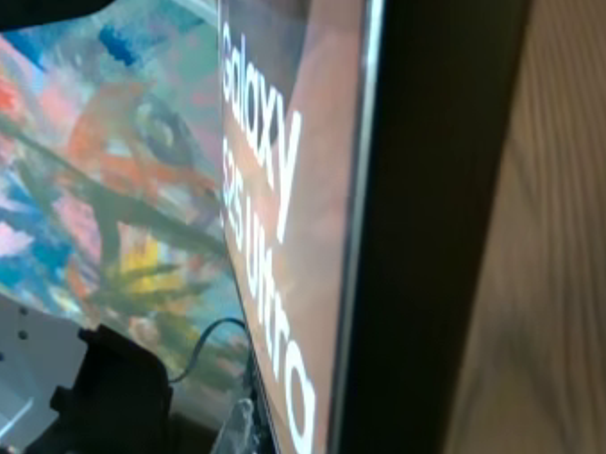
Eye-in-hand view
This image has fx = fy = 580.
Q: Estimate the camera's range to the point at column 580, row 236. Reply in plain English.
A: The point at column 580, row 236 lies at roughly 29.9 cm from the camera.
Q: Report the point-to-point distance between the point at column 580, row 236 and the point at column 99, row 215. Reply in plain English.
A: A string stretched from the point at column 580, row 236 to the point at column 99, row 215 would measure 98.9 cm.
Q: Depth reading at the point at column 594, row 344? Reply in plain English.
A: The distance from the camera to the point at column 594, row 344 is 26.0 cm.
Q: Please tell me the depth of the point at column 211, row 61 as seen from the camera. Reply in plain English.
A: From the viewpoint of this photo, the point at column 211, row 61 is 82.6 cm away.
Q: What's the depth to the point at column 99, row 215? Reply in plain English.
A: In camera coordinates, the point at column 99, row 215 has a depth of 112.5 cm.
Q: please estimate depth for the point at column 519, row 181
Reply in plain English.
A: The estimated depth of the point at column 519, row 181 from the camera is 36.0 cm.
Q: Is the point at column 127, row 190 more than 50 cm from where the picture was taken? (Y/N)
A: Y
